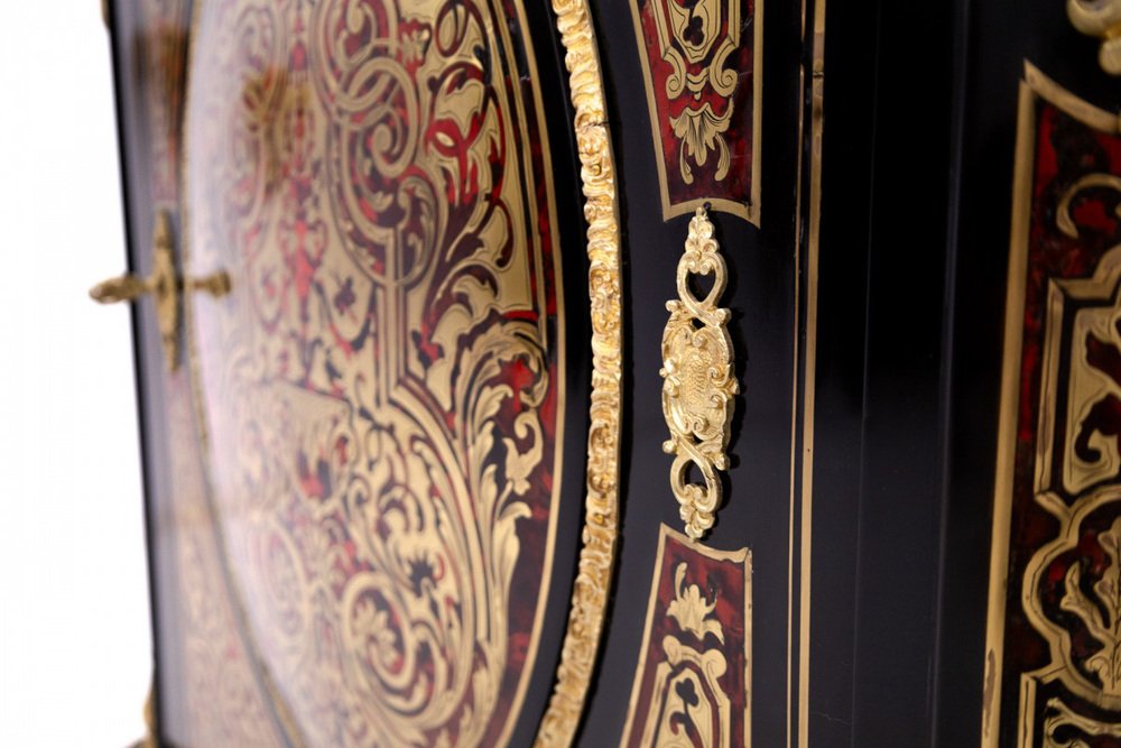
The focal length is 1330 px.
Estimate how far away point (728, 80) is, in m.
0.503
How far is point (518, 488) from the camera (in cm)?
59.2
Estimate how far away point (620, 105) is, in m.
0.542
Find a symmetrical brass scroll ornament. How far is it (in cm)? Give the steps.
Pixel: (698, 380)
Endpoints: (696, 537), (701, 208)
Apparent size = √((701 - 696)² + (537 - 208)²) = 329 px
True size ≈ 13.0 cm
Distance from the camera = focal length × true size / apparent size = 1330 × 13.0 / 329 = 52.6 cm
